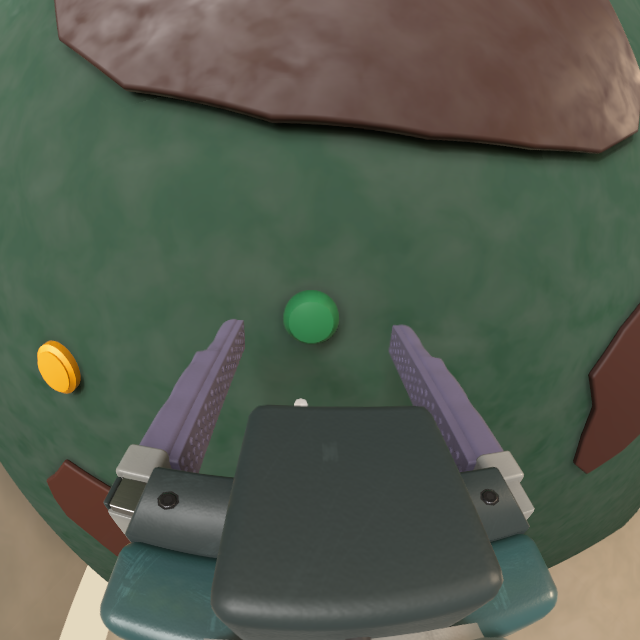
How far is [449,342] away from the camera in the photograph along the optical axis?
0.709ft

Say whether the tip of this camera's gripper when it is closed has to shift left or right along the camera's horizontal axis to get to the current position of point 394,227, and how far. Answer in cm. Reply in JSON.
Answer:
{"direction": "right", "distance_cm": 4.8}

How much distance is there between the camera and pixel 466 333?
214 millimetres

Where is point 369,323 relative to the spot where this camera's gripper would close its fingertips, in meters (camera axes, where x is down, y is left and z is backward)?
(-0.007, -0.035, -0.040)

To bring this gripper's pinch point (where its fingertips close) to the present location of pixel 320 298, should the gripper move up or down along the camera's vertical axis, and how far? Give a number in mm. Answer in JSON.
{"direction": "up", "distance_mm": 22}

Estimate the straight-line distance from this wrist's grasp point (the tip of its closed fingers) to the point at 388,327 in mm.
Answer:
64

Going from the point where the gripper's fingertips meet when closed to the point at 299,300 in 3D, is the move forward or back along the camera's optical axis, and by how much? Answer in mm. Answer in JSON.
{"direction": "forward", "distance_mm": 22}

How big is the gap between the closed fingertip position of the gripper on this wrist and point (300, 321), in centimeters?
2.6

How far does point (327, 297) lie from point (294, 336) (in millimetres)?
33

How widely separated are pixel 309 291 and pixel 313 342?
3.3cm

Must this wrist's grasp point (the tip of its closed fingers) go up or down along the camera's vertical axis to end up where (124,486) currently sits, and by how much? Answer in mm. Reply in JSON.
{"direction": "down", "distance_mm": 32}

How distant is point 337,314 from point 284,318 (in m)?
0.034

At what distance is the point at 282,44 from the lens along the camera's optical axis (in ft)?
0.417

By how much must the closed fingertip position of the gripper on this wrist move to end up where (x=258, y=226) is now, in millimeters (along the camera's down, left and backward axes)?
(-66, 37, -13)

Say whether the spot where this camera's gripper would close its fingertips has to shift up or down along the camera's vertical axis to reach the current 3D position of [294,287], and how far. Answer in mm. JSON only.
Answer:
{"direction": "up", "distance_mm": 30}

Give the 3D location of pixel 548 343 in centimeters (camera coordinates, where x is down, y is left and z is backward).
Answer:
(2.1, -20.2, -22.1)

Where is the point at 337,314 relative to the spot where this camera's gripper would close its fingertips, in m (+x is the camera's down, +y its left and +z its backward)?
(-0.012, -0.012, -0.029)

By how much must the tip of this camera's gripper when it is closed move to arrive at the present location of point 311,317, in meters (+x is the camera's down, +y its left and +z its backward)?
(-0.010, 0.004, -0.021)

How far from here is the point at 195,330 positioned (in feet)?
0.677

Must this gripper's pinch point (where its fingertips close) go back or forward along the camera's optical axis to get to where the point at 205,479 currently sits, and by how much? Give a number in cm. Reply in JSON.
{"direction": "back", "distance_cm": 11.2}
